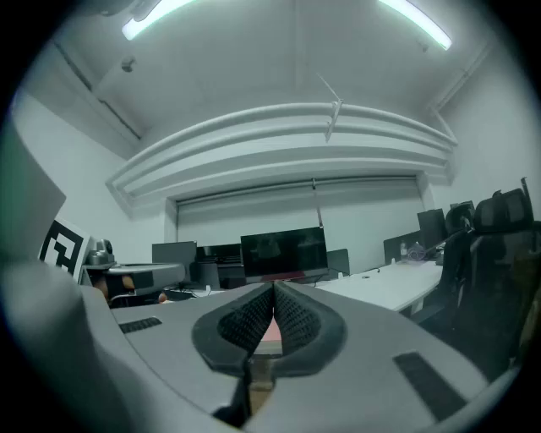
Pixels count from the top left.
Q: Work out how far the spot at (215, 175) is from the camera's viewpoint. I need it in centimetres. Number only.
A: 135.3
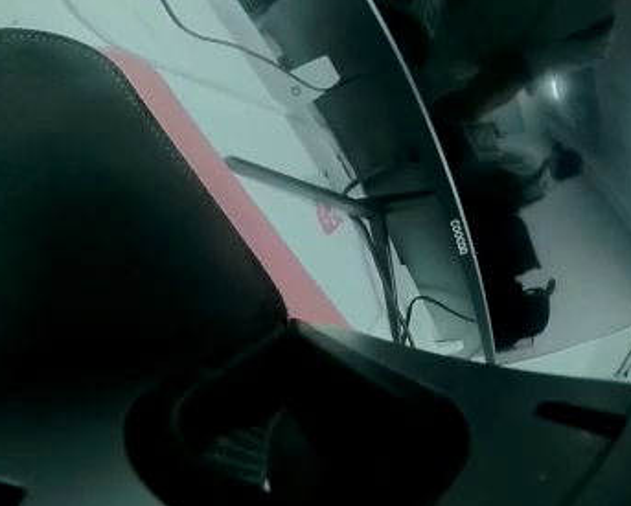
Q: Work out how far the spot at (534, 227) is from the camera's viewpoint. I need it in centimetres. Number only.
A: 21.5
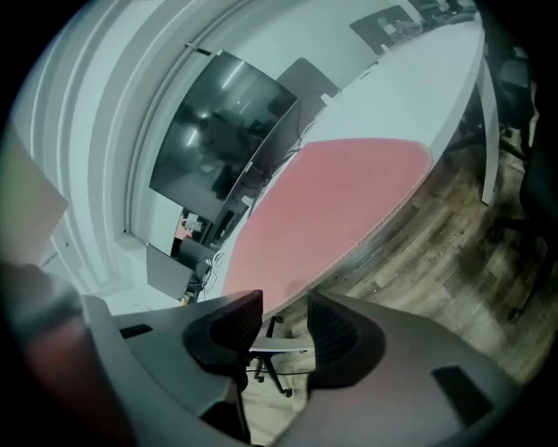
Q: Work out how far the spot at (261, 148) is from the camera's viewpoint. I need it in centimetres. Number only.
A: 44.5
